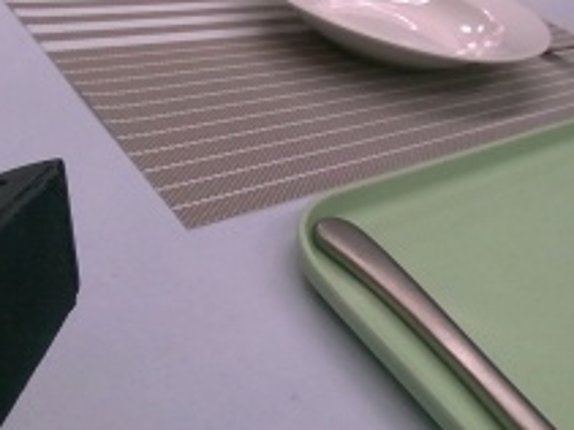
* **the surface at (330, 4) → the surface at (153, 404) length:** 35 cm.
* **the surface at (325, 145) distance to camera:** 29 cm.
* **lens-to-surface at (153, 404) distance:** 16 cm.
* **the surface at (330, 4) distance from viewpoint:** 43 cm.
* **camera-to-surface at (238, 327) distance:** 19 cm.
